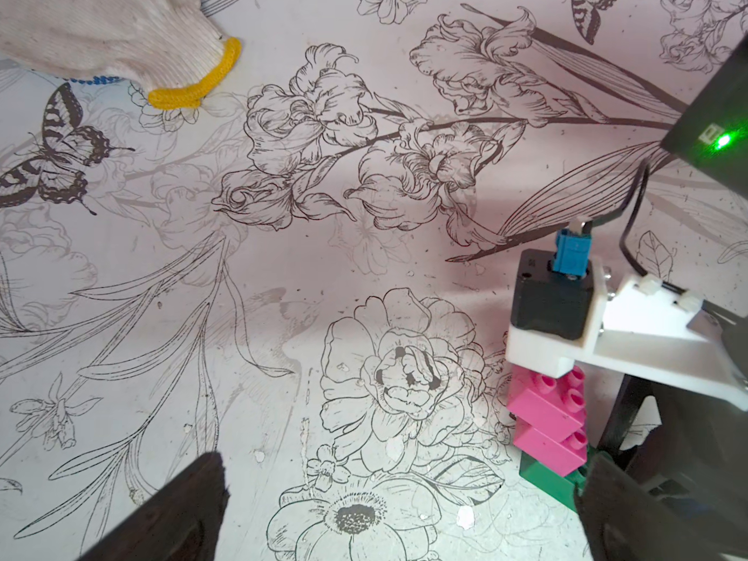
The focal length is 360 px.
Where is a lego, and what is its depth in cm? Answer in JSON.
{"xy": [546, 401], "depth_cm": 17.8}
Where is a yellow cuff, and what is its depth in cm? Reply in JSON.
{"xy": [164, 97], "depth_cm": 22.3}
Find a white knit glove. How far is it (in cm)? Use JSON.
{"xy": [82, 14], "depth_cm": 24.2}
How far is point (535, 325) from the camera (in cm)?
16.0
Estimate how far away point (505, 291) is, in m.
0.25
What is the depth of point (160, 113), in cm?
24.6
